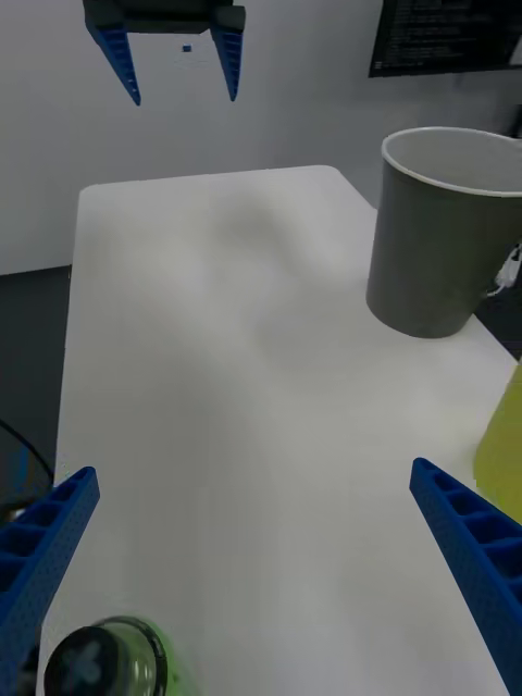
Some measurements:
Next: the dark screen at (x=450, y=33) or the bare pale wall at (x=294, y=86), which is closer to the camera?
The dark screen
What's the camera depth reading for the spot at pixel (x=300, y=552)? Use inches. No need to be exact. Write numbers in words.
Sixteen inches
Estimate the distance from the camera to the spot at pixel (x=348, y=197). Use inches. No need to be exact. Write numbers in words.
Thirty-seven inches
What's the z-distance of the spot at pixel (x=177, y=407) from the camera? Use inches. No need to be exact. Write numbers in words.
Twenty inches
